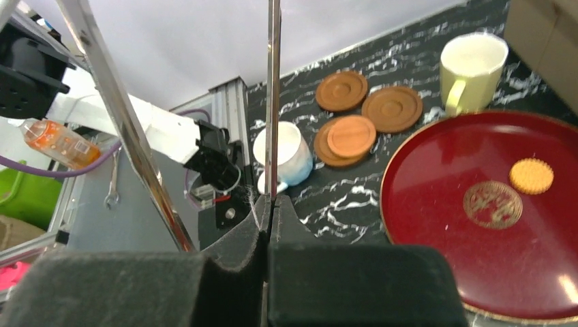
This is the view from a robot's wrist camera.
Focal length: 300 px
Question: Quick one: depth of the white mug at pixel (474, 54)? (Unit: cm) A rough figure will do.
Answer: 42 cm.

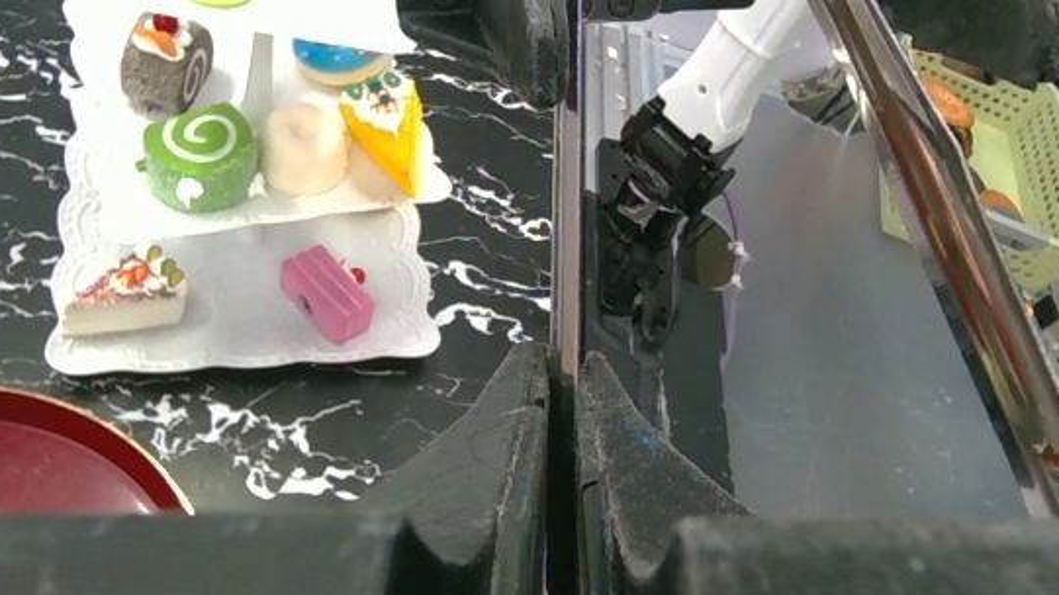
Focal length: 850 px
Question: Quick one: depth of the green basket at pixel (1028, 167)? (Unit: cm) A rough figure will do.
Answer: 98 cm.

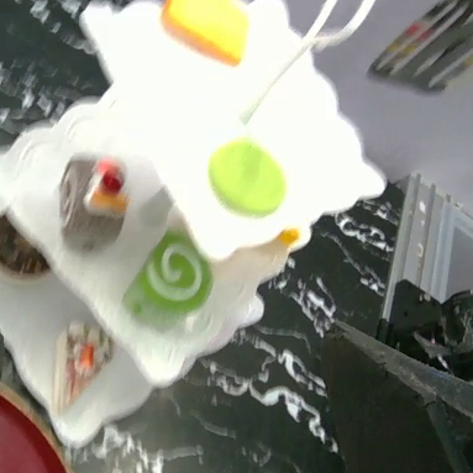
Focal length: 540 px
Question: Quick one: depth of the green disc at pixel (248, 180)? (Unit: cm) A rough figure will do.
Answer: 28 cm.

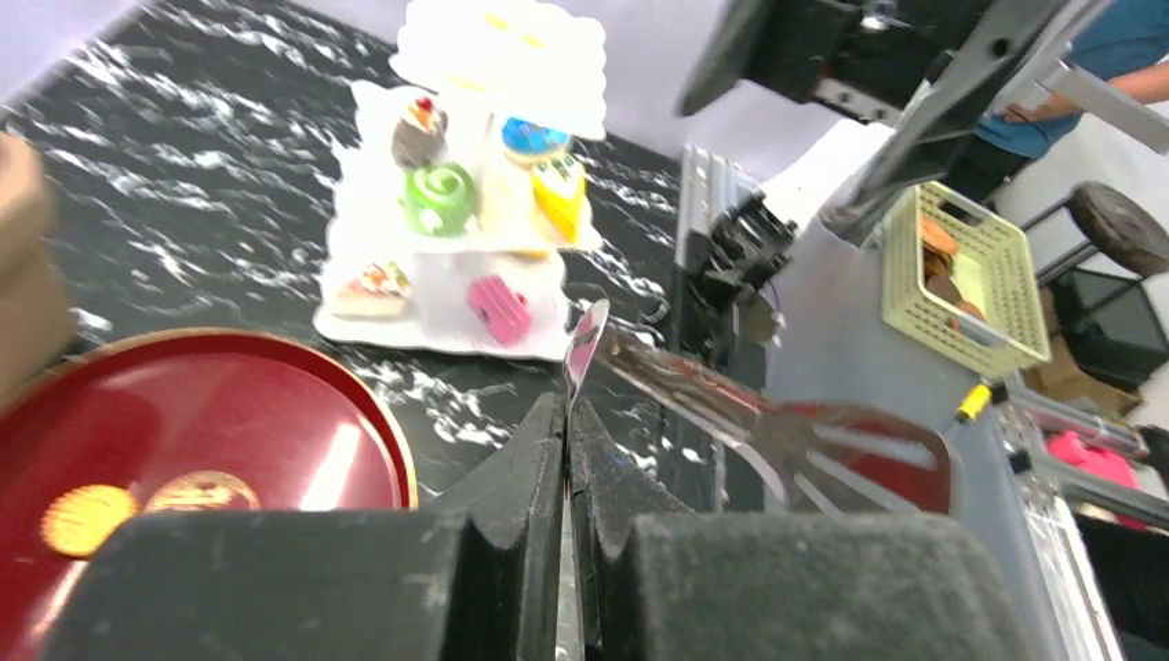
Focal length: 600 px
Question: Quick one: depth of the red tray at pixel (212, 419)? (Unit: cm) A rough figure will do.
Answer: 47 cm.

